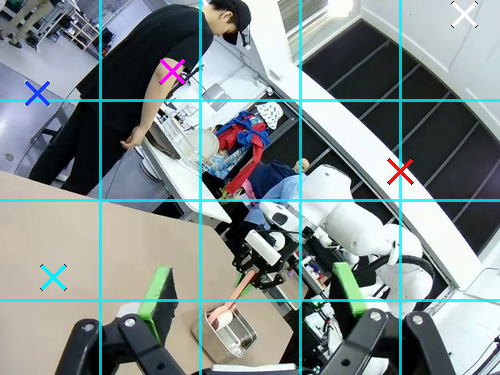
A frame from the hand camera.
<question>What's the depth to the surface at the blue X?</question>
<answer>2.28 m</answer>
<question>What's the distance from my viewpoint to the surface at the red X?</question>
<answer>3.81 m</answer>
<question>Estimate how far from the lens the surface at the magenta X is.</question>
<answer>1.07 m</answer>
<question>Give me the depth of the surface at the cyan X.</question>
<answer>0.34 m</answer>
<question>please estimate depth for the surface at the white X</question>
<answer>2.24 m</answer>
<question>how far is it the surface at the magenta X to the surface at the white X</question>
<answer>3.60 m</answer>
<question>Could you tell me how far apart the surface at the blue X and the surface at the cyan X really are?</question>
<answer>2.99 m</answer>
